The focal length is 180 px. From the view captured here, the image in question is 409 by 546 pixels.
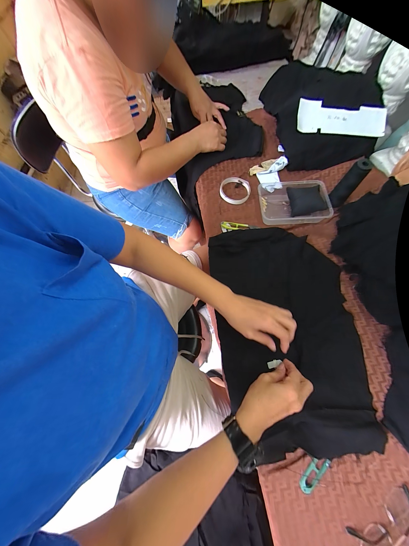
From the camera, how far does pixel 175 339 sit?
0.461 metres

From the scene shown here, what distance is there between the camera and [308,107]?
0.506 m

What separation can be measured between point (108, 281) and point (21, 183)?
140mm

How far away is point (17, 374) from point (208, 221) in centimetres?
44.9

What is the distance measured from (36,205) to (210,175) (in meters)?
0.458

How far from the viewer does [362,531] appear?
0.300 metres

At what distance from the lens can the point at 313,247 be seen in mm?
465

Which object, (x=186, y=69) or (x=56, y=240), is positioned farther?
(x=186, y=69)

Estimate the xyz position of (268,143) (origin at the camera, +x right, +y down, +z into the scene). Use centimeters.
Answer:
(20.7, -42.0, 60.4)

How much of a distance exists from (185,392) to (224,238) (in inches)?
15.42

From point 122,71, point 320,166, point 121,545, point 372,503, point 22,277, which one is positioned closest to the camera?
point 22,277

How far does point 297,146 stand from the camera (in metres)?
0.531

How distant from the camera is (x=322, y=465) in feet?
1.079

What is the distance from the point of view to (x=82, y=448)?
17.1 centimetres

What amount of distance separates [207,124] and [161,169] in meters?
0.192

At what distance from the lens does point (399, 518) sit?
30.1 centimetres

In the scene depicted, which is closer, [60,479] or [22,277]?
[60,479]

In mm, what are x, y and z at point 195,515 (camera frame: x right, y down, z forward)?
(-11, 308, 230)

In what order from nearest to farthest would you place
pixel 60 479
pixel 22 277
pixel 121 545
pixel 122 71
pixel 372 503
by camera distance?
1. pixel 60 479
2. pixel 22 277
3. pixel 121 545
4. pixel 372 503
5. pixel 122 71

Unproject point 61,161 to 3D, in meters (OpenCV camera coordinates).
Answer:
(-0.551, -0.429, 0.713)

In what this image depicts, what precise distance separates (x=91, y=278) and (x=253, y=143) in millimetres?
656

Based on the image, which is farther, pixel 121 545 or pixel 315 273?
pixel 315 273

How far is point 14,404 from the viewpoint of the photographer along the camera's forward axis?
0.143 meters
